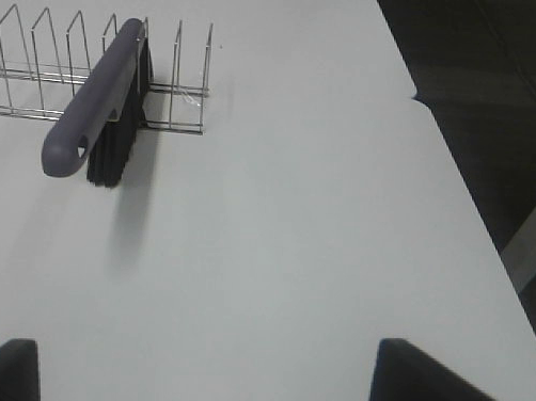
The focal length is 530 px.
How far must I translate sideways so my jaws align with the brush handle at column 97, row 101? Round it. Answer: 8 centimeters to the left
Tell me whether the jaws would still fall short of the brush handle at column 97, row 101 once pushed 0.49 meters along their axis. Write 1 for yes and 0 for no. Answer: 0
